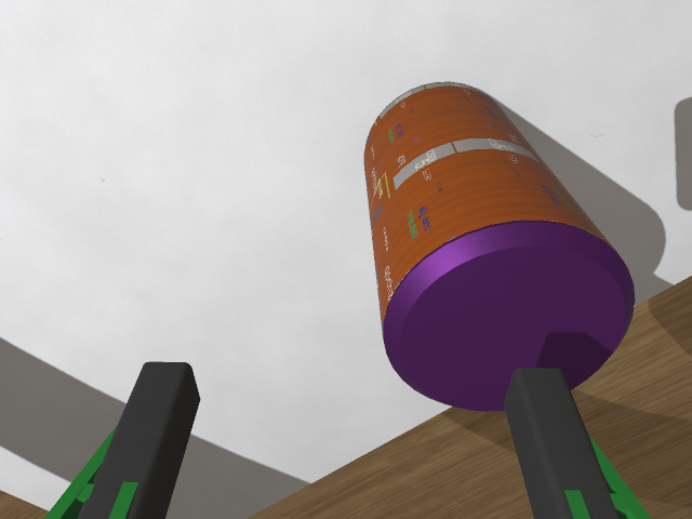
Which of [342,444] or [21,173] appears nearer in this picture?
[21,173]

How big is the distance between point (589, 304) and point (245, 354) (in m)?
0.22

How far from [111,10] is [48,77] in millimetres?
41

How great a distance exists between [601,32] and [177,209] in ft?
0.66

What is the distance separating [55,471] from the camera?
0.37 metres

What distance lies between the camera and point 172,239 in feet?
0.85

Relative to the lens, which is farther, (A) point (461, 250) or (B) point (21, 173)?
(B) point (21, 173)

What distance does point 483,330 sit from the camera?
13.3 cm

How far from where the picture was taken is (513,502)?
1515 mm

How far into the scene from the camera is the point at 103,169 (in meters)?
0.24

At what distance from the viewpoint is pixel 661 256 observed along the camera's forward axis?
0.27 metres

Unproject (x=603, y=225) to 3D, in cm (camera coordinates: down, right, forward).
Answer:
(-1.7, 12.9, 25.8)

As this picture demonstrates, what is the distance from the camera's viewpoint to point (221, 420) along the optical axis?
1.111 ft

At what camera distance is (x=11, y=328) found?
0.29 metres

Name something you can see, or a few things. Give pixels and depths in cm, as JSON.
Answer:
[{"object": "can", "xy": [482, 253], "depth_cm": 11.9}]

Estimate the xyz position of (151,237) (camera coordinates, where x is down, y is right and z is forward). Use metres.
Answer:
(-0.011, -0.097, 0.258)

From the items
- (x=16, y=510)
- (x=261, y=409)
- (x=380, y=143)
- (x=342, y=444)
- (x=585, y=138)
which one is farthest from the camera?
(x=16, y=510)

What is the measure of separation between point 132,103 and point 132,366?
6.39 inches
